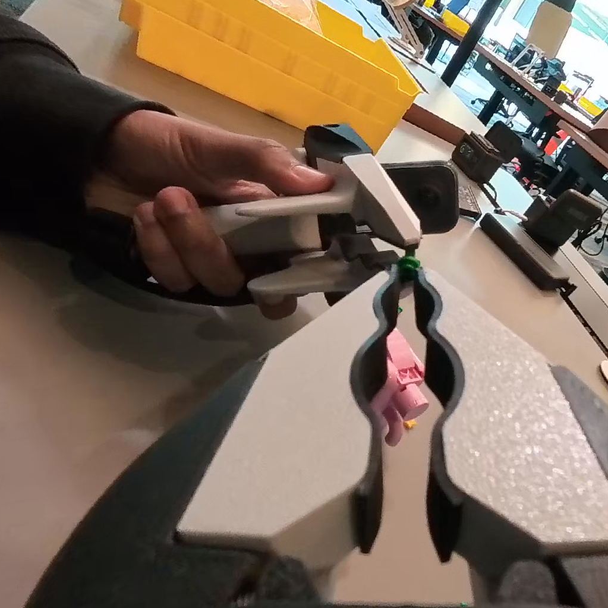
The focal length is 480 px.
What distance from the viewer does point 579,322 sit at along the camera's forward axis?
20.12 inches

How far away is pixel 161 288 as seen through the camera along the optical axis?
26.5cm

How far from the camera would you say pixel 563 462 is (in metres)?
0.066

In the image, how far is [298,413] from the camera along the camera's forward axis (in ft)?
0.277

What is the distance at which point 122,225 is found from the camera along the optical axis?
255 millimetres

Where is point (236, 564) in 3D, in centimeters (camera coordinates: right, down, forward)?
(-0.8, 3.3, 6.3)

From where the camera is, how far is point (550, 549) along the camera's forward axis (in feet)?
0.185

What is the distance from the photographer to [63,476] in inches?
7.83

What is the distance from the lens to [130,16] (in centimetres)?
48.6

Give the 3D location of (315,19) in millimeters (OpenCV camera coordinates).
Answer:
(24, -356, 623)

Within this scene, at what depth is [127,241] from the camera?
0.256 m
